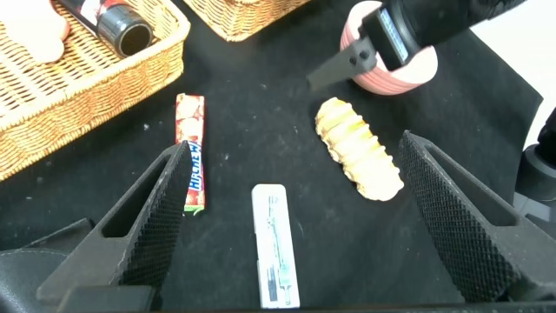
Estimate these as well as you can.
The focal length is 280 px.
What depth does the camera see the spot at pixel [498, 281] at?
~0.072 m

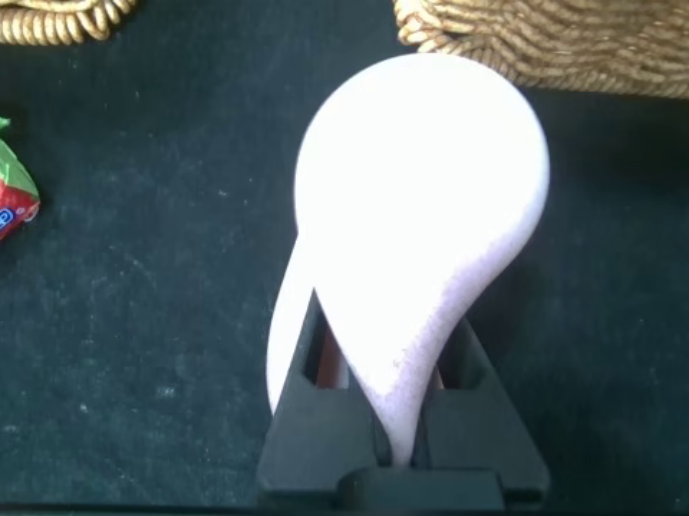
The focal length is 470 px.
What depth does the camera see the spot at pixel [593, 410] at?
~0.130 m

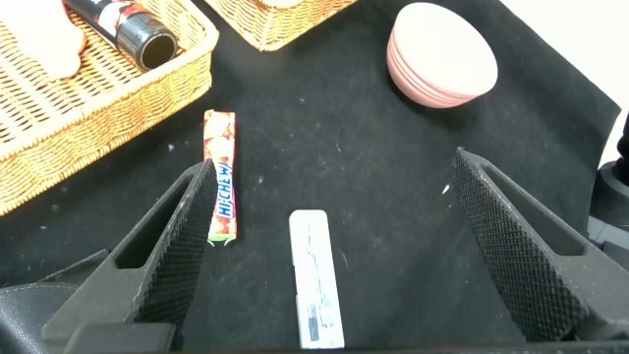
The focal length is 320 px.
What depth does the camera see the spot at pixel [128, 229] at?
~0.260 m

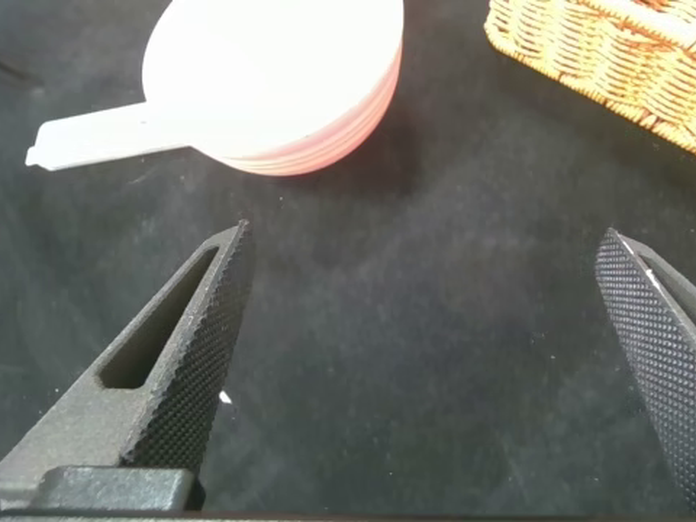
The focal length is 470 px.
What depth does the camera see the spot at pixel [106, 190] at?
~0.352 m

